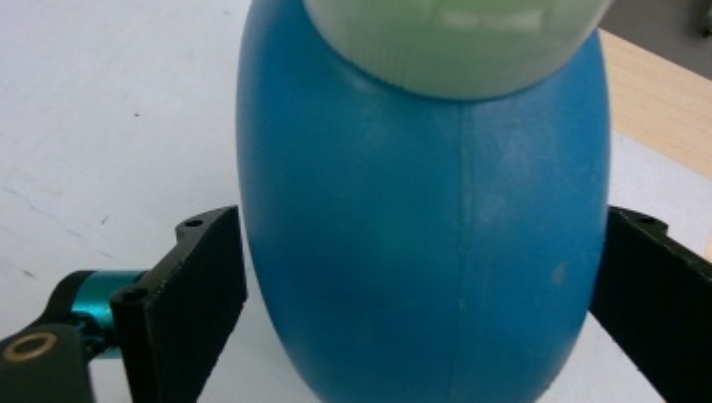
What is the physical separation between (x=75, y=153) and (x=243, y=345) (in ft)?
0.441

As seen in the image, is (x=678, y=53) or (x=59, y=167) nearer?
(x=59, y=167)

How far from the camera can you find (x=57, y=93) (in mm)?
240

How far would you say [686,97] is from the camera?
0.287 metres

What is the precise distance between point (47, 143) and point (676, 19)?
182.5 cm

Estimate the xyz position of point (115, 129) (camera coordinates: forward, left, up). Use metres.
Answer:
(0.234, 0.128, 0.038)

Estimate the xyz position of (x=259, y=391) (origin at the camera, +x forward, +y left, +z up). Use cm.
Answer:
(18.9, 4.2, -8.3)

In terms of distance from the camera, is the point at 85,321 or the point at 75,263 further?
the point at 75,263

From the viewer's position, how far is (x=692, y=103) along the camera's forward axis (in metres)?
0.285

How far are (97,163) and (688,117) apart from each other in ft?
1.178

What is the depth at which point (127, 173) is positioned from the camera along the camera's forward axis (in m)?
0.225

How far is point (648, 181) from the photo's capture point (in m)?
0.244

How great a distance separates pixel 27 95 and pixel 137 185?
8.6 centimetres

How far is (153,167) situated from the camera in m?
0.226

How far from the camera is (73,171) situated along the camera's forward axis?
0.224 metres

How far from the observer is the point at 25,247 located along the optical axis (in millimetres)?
209

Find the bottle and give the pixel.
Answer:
(424, 241)

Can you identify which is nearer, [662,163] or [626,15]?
[662,163]
